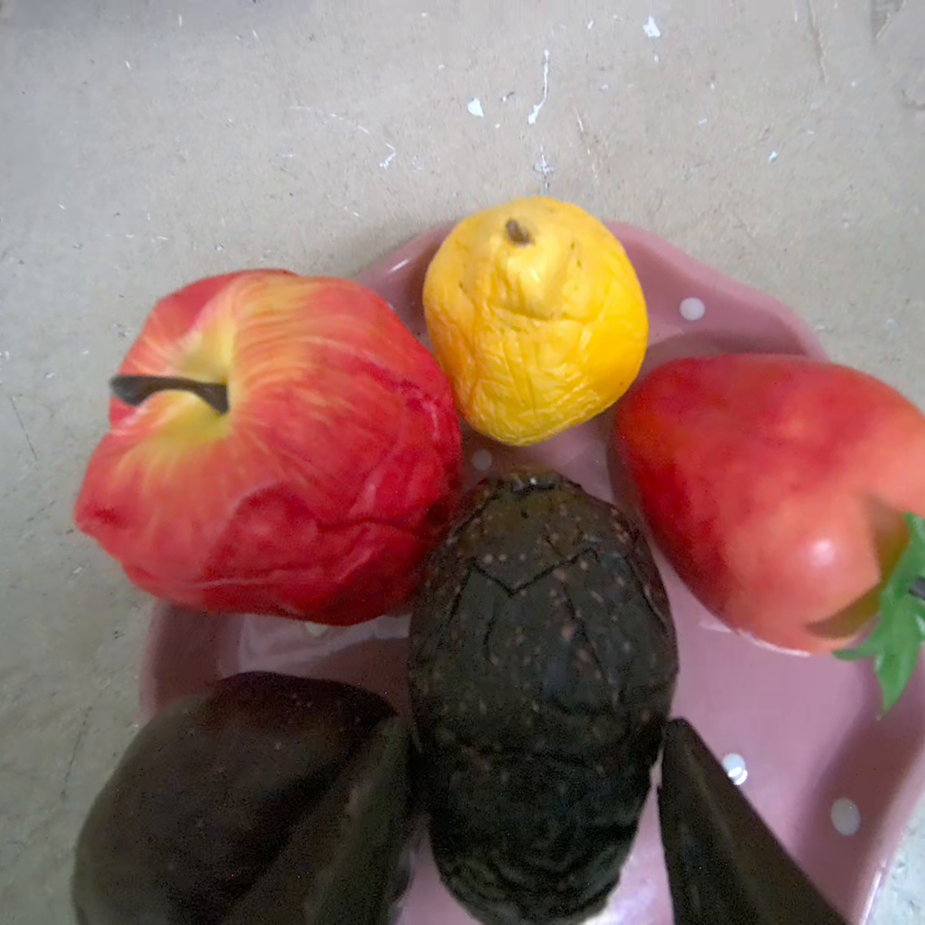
Question: To reach the fruit bowl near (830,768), how far do I go left or right, up or down, forward or back? (in metres) Tell me briefly.
Answer: Go 0.074m right, 0.034m down and 0.019m forward.

Question: Tell me the horizontal and vertical moves to align the end effector with the red apple near (270,483). (in metres) Tell me briefly.
Answer: Move 0.043m left and 0.046m up.

Question: How much should the end effector move right or left, up or down, and forward or back to get to the dark avocado near (543,666)? (in metres) Reply in plain English.
Answer: 0.002m right, 0.022m up and 0.002m back to reach the dark avocado near (543,666).

Question: Quick check: fingertips to the red apple near (270,483), along the approach axis, how far? (in metres) Tell me briefly.
Answer: 0.012m in the pointing direction.

